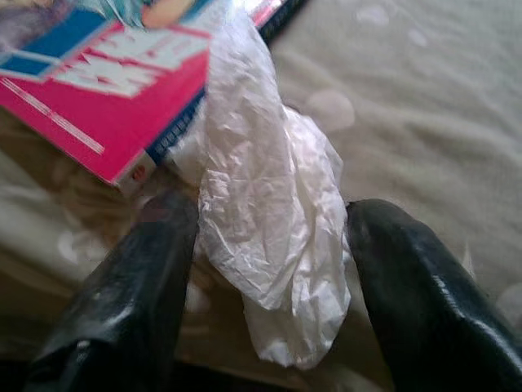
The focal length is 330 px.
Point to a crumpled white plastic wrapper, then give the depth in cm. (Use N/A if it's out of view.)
column 269, row 220, 9.5 cm
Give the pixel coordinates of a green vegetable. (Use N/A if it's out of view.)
N/A
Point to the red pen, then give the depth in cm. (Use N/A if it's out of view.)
N/A
